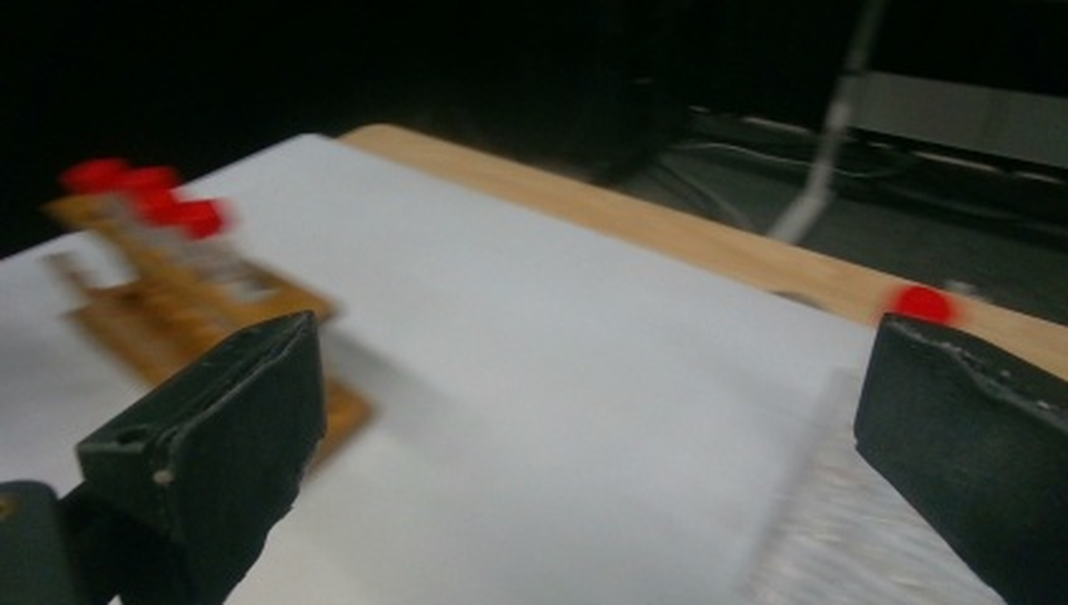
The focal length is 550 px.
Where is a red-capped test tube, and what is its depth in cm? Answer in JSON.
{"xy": [212, 258], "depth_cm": 25.0}
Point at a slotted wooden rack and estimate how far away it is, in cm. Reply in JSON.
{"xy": [164, 316], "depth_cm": 36.3}
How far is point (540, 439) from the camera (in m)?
0.298
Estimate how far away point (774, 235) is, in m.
1.464
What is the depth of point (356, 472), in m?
0.288
